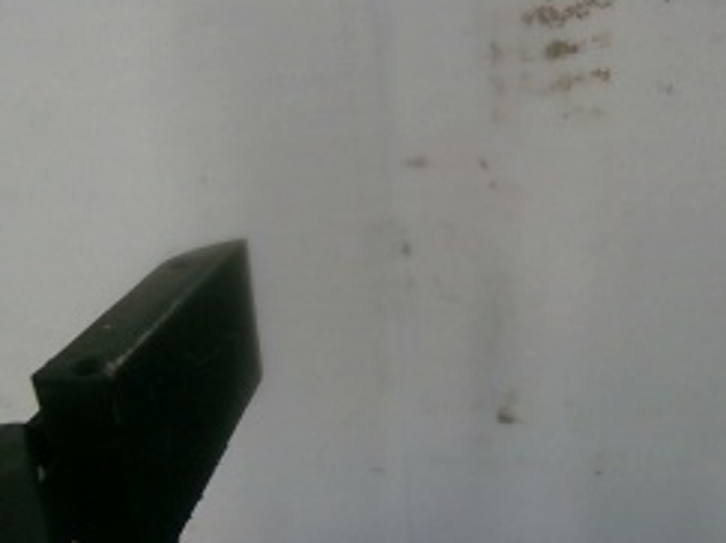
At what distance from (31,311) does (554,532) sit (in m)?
0.228

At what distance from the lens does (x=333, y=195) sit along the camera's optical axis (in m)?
0.234

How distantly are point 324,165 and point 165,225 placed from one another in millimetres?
66

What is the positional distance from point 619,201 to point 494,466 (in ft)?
0.375

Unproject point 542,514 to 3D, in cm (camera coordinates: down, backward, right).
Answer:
(9.7, -25.4, 7.2)

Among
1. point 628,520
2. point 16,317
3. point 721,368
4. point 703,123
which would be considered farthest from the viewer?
point 16,317

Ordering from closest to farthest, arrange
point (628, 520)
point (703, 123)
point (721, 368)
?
point (703, 123) → point (721, 368) → point (628, 520)

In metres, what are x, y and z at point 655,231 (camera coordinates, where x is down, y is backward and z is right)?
(-0.014, -0.211, 0.100)

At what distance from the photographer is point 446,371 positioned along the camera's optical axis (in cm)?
24.4

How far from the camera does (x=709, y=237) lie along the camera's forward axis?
20.7 centimetres

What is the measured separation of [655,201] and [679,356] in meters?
0.058

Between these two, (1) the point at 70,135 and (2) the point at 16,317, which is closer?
(1) the point at 70,135

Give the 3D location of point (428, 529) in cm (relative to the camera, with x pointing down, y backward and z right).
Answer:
(10.6, -26.8, 2.8)

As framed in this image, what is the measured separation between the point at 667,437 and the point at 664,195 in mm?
92

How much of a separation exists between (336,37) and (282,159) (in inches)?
1.82

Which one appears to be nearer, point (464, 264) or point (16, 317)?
point (464, 264)

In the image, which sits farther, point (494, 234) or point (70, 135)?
point (70, 135)

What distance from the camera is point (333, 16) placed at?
215 mm

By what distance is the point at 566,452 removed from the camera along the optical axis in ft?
0.797

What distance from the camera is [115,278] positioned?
26.4 centimetres

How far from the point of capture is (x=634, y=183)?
0.208 metres

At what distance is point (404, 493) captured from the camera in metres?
0.265

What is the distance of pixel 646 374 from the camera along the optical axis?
0.744 ft
